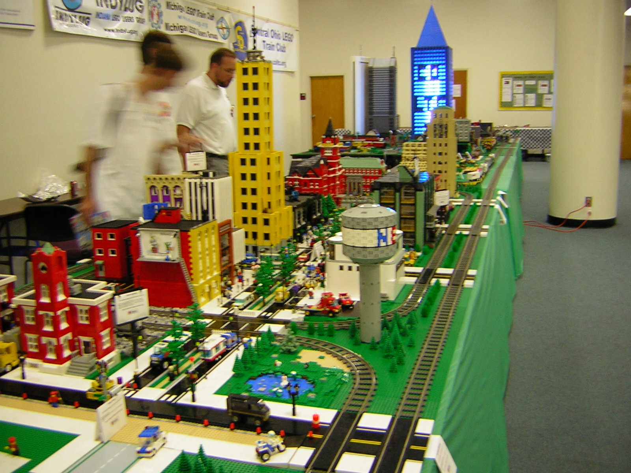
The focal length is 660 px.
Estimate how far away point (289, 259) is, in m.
2.571
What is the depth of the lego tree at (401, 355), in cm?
183.3
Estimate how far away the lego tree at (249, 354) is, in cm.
181.2
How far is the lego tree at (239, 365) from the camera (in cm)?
181.5
